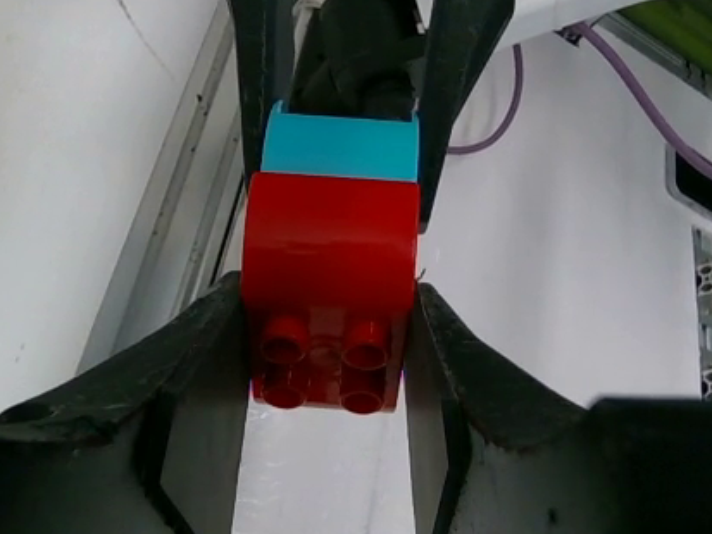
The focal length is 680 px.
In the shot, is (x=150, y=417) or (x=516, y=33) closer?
(x=150, y=417)

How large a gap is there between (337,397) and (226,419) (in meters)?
0.03

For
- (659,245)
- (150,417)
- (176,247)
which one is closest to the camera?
(150,417)

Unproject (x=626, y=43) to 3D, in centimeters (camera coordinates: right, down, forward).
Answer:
(33.2, -27.4, 80.9)

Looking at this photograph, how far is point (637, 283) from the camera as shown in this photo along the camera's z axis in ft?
2.26

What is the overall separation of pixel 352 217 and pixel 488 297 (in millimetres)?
476

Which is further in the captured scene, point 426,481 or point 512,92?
point 512,92

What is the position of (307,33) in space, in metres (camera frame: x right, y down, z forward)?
(-0.040, -0.195, 0.554)

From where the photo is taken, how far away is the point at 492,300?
0.59 m

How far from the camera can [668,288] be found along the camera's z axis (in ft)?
2.33

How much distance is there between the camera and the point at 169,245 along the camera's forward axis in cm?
46.8

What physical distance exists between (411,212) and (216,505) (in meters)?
0.06

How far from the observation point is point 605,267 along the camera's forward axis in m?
0.67

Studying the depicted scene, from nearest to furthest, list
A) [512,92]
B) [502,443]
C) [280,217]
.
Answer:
[502,443]
[280,217]
[512,92]

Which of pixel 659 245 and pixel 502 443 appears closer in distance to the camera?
pixel 502 443

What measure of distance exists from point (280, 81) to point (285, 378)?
0.219 ft

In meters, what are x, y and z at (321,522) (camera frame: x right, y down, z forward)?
(-0.023, 0.168, 0.459)

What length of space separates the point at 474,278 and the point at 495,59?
240mm

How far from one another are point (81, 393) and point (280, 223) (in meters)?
0.05

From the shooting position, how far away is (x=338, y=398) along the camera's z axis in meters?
0.15

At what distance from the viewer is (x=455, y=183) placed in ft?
1.97

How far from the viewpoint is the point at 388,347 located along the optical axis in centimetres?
13.3

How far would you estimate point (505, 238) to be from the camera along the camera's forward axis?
613 millimetres
